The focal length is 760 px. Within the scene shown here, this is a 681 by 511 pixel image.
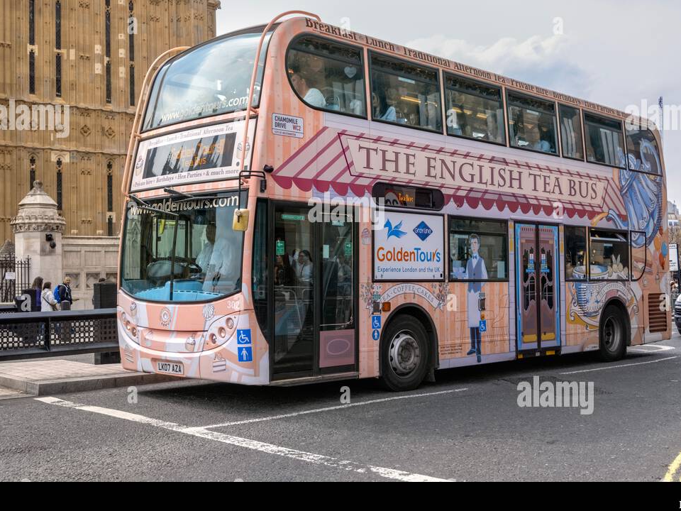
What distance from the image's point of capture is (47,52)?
49921 mm

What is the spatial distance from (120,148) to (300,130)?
156 feet

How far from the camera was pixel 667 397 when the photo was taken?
372 inches

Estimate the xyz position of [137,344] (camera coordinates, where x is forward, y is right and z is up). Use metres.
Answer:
(9.12, -2.42, -1.06)

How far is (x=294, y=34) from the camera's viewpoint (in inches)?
343

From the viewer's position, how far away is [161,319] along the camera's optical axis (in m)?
8.82

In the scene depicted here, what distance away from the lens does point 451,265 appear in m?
10.5

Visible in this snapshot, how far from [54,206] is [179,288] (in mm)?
15796

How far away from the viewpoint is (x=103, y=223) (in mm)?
52879

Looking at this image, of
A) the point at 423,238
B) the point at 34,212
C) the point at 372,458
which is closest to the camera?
the point at 372,458

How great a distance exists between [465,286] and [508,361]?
3980 millimetres

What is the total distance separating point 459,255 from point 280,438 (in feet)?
14.8

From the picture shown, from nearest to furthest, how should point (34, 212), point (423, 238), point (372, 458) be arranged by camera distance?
point (372, 458) < point (423, 238) < point (34, 212)

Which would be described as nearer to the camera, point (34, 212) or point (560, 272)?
point (560, 272)

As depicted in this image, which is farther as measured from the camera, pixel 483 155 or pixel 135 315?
pixel 483 155

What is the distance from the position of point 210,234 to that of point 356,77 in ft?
8.90

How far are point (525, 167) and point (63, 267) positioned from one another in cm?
1756

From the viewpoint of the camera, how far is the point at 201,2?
55.4 m

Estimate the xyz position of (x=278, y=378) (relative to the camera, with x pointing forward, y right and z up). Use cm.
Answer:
(835, -68, -135)

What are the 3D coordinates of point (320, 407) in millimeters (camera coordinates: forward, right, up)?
(8818, -225, -1748)

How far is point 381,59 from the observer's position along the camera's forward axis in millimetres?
9687

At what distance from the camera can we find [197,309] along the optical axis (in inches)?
333

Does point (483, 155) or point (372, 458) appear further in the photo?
point (483, 155)
